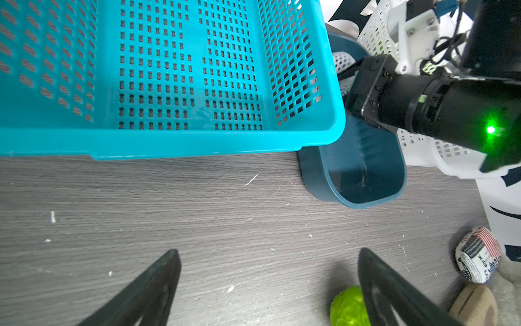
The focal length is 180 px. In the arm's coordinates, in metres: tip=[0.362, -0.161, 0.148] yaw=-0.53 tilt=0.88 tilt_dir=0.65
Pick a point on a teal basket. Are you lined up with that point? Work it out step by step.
Teal basket: at (127, 78)
Spot straight below the gripper: (217, 240)
Offset right in the image ≈ -0.116 m
Offset up in the image ≈ 0.161 m
Image right, in the arm's axes = (cos(yaw), sin(yaw)) = (cos(-0.53), sin(-0.53)) = (0.863, -0.506)
Image up, in the arm's axes = (-sin(yaw), cos(yaw)) = (0.506, 0.863)
Move = offset right * image right + offset up * image up = -0.116 * (0.863, -0.506) + 0.161 * (0.506, 0.863) = (-0.019, 0.198) m
Target = tip + move = (0.362, -0.161) + (-0.019, 0.198) = (0.343, 0.037) m
Length of the move = sqrt((-0.019)^2 + 0.198^2) = 0.199 m
Lined up (within 0.02 m)? 0.199 >= 0.02, so no
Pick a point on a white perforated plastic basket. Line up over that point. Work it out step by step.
White perforated plastic basket: at (422, 156)
Spot straight below the gripper: (217, 240)
Offset right in the image ≈ 0.276 m
Offset up in the image ≈ 0.105 m
Image right, in the arm's axes = (cos(yaw), sin(yaw)) = (cos(-0.53), sin(-0.53)) = (0.863, -0.506)
Image up, in the arm's axes = (-sin(yaw), cos(yaw)) = (0.506, 0.863)
Move = offset right * image right + offset up * image up = 0.276 * (0.863, -0.506) + 0.105 * (0.506, 0.863) = (0.291, -0.049) m
Target = tip + move = (0.362, -0.161) + (0.291, -0.049) = (0.653, -0.210) m
Length of the move = sqrt(0.291^2 + (-0.049)^2) = 0.295 m
Lined up before the move (within 0.02 m)? 0.295 >= 0.02, so no
